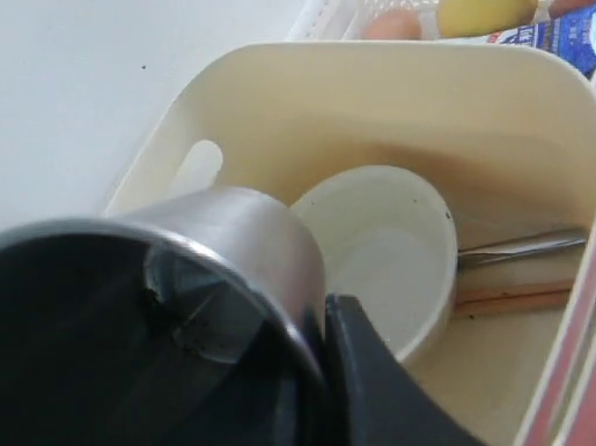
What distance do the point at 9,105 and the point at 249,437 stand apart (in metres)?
0.28

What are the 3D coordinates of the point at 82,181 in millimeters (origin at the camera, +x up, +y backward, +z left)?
(24, -327, 122)

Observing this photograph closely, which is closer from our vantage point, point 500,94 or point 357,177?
point 500,94

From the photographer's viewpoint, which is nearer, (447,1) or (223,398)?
(223,398)

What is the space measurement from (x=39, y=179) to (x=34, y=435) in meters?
0.22

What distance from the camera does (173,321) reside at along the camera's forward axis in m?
0.16

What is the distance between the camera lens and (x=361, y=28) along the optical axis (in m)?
0.43

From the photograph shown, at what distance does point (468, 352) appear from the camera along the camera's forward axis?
12.09 inches

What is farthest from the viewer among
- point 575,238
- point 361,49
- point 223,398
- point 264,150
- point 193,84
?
point 264,150

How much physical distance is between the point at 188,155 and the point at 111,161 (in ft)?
0.14

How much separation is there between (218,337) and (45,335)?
0.148 ft

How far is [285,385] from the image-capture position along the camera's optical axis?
0.273 feet

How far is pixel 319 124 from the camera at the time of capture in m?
0.34

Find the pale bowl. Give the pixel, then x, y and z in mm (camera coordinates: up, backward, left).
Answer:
(391,252), at (-17, -329, -54)

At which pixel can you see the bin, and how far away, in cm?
(594, 142), 20.2 cm

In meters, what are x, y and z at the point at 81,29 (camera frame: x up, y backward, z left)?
(0.104, -0.304, 0.115)

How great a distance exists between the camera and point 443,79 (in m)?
0.24

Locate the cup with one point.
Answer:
(236, 247)

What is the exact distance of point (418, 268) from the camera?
0.31m

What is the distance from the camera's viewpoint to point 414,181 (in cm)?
30.9
